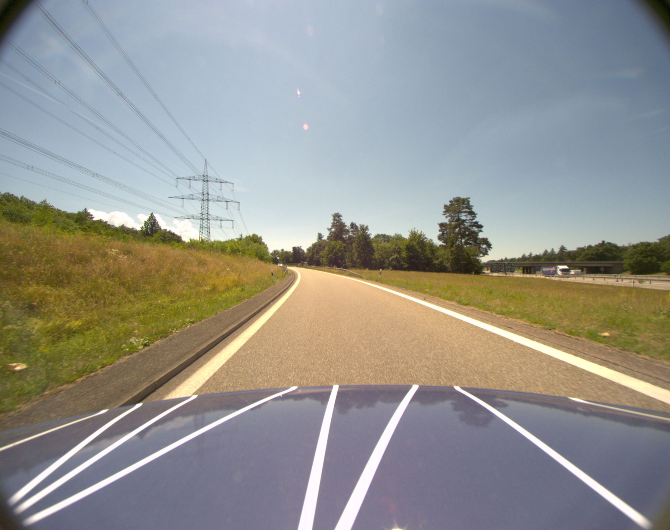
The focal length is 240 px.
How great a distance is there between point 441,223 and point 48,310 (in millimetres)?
62791

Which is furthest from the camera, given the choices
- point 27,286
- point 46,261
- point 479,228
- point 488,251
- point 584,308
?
point 488,251

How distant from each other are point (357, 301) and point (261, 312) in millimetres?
3908

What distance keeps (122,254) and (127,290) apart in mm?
3655

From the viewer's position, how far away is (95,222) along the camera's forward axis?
261ft

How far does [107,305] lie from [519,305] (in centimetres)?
1250

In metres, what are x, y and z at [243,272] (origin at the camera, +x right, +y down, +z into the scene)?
(-8.19, 0.41, 20.81)

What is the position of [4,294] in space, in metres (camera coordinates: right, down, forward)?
(-7.13, 0.57, 5.05)

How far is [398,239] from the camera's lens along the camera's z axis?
64.4 m

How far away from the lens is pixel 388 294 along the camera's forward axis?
11640mm

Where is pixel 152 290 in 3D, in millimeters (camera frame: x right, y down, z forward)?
(-6805, 833, 8721)

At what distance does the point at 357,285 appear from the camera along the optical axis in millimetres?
16458

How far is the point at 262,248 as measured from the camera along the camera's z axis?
61.1 meters

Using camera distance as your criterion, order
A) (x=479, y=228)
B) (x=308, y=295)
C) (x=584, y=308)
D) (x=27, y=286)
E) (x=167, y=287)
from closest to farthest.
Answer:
(x=27, y=286), (x=584, y=308), (x=167, y=287), (x=308, y=295), (x=479, y=228)

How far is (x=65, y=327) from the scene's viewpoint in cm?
500

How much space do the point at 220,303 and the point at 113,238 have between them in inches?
447

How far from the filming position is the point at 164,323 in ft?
20.5

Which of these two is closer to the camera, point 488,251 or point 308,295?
point 308,295

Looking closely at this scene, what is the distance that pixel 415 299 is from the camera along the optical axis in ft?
32.9

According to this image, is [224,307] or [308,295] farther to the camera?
[308,295]

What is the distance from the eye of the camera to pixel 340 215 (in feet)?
214

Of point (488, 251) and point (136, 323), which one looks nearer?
point (136, 323)

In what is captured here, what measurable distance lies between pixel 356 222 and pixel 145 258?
65.1 meters
